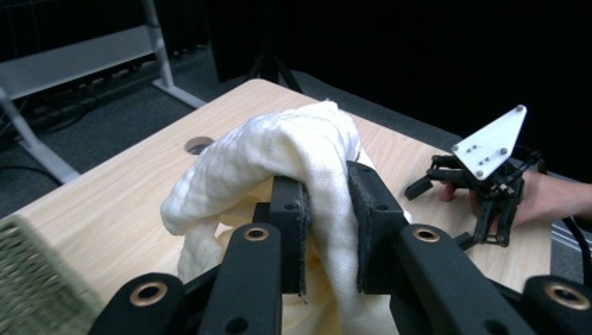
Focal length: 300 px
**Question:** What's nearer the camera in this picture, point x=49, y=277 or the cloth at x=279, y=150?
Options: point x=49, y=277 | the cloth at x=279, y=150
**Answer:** the cloth at x=279, y=150

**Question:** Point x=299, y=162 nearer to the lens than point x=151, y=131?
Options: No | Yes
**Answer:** Yes

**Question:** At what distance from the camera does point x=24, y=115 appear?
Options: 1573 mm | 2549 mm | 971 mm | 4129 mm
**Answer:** 1573 mm

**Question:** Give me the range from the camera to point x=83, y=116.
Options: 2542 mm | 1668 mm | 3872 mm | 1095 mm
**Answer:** 1668 mm

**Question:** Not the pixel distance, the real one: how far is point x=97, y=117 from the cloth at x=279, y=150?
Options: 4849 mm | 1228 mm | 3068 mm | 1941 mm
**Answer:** 1941 mm

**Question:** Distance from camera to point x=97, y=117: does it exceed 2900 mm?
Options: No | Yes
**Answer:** No

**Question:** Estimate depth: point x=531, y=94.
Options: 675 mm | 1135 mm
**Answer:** 675 mm

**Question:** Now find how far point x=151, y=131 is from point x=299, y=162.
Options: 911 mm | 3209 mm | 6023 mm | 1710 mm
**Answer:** 1710 mm

